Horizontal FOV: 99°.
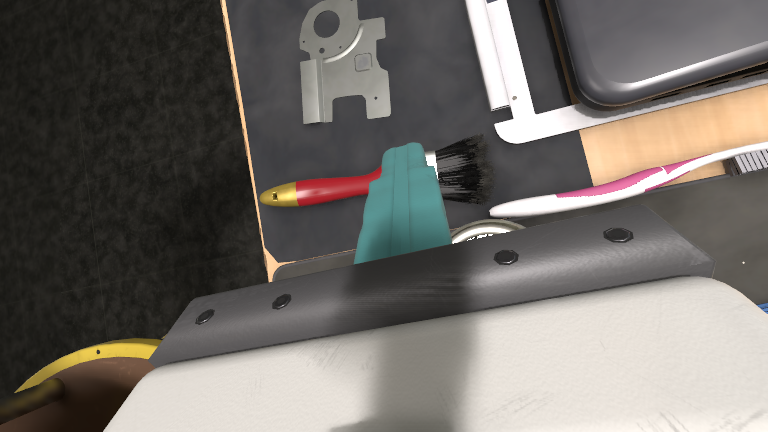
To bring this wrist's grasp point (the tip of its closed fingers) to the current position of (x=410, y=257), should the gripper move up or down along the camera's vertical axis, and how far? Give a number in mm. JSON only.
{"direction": "down", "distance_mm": 37}

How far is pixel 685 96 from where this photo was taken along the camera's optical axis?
8.77 inches

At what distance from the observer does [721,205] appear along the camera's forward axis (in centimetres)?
21.7

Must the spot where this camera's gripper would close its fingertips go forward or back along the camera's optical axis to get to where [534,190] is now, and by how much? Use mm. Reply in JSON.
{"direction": "forward", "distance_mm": 60}

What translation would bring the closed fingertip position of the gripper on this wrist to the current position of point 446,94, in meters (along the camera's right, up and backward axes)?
(0.036, 0.067, -0.076)

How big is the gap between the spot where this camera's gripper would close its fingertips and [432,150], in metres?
0.07

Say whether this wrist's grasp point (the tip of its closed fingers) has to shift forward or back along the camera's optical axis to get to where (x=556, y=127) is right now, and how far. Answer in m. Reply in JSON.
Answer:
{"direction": "forward", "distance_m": 0.055}

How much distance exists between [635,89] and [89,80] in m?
1.77

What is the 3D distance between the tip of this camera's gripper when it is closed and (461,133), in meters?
0.09

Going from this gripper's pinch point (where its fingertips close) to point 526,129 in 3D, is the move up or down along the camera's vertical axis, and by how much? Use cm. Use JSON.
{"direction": "up", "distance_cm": 3.5}

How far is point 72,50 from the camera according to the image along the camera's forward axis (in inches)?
52.33

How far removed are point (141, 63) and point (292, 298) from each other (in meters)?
1.60

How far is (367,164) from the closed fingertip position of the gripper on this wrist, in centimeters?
9.2

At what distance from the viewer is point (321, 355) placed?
5.9cm

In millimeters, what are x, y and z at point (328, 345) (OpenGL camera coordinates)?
(-10, -24, -61)

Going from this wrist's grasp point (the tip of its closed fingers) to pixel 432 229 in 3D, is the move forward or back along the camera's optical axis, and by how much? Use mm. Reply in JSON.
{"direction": "back", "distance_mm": 82}

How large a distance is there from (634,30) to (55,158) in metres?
1.85

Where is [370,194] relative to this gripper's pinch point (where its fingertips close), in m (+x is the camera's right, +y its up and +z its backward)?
(-0.018, -0.019, 0.047)

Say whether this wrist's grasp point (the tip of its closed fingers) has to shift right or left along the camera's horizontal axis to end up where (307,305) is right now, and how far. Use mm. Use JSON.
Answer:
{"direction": "left", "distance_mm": 30}

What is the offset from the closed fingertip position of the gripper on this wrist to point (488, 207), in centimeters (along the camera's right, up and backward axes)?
(6.6, -2.1, -6.6)
